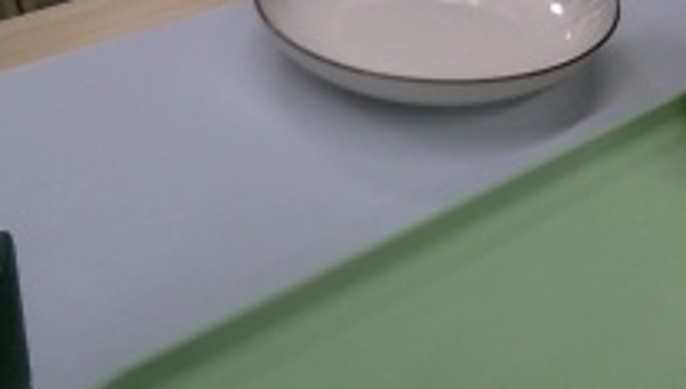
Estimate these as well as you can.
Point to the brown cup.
no brown cup visible
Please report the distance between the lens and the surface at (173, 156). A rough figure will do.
31 centimetres
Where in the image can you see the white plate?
(436, 1)
